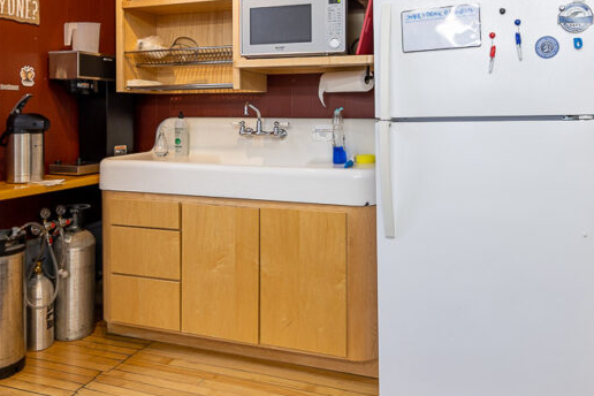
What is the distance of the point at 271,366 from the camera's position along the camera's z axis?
8.56 ft

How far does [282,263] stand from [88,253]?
1.20m

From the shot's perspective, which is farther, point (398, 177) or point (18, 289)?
point (18, 289)

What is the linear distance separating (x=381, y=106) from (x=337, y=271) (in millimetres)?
814

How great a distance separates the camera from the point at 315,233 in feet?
7.60

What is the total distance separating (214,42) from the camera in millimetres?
3015

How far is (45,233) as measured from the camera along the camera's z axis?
2816mm

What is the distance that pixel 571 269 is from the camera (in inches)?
67.6

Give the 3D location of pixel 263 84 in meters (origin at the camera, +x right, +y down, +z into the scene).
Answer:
(-0.19, -0.67, 2.84)

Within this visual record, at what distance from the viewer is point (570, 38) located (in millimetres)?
1582

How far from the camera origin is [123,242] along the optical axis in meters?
2.73

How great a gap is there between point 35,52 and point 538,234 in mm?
2709

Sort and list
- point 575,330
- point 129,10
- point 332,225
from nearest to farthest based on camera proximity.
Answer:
point 575,330, point 332,225, point 129,10

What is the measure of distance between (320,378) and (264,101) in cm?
152

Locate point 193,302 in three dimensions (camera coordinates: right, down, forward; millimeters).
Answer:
(-499, 499, 2614)

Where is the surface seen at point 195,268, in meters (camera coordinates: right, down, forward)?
(-0.49, 0.33, 2.59)

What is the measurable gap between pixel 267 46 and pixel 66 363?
1861mm

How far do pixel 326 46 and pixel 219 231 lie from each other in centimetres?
105

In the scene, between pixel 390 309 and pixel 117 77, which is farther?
pixel 117 77

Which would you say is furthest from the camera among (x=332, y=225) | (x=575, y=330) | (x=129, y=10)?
(x=129, y=10)

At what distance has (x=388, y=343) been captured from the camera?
206 centimetres

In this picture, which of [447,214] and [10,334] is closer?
[447,214]

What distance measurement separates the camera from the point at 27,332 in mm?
2813
